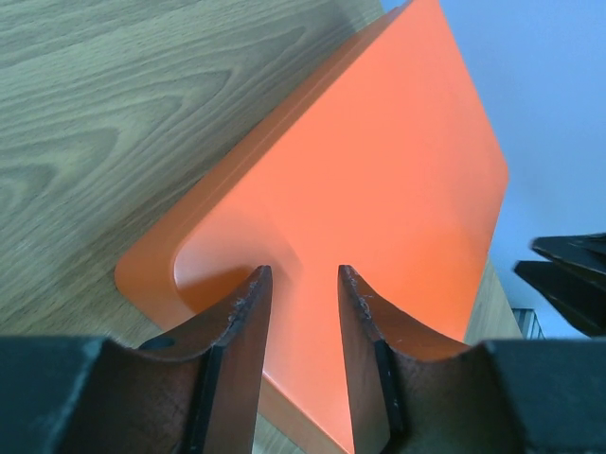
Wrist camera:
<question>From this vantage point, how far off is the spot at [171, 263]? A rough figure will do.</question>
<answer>13 cm</answer>
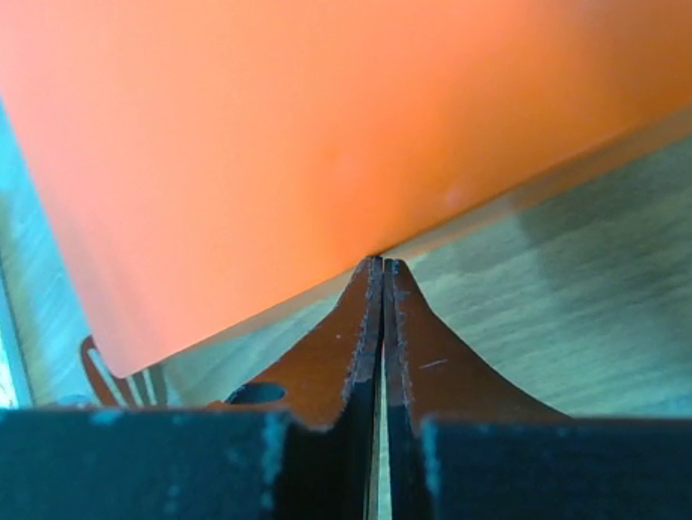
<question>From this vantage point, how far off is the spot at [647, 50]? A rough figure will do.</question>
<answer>11 cm</answer>
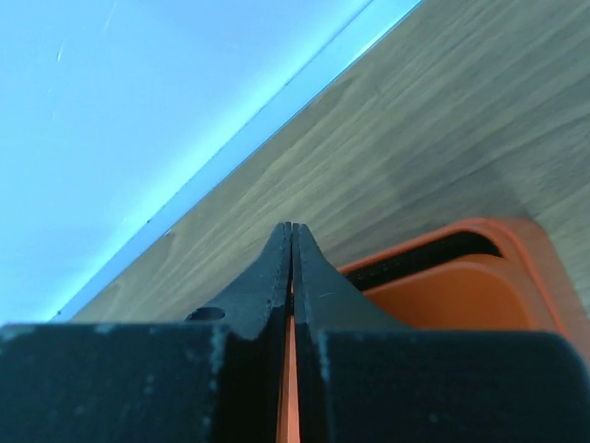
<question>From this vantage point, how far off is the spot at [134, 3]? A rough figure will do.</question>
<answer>18 cm</answer>
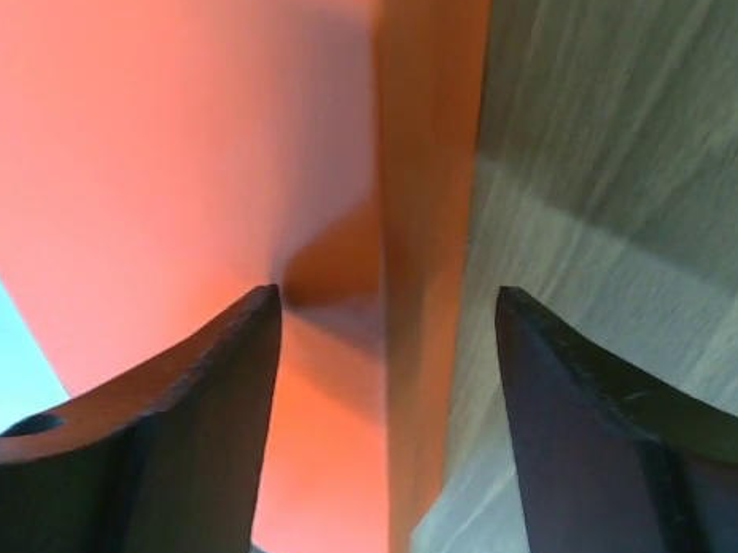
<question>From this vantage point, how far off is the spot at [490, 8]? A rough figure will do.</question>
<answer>14 cm</answer>
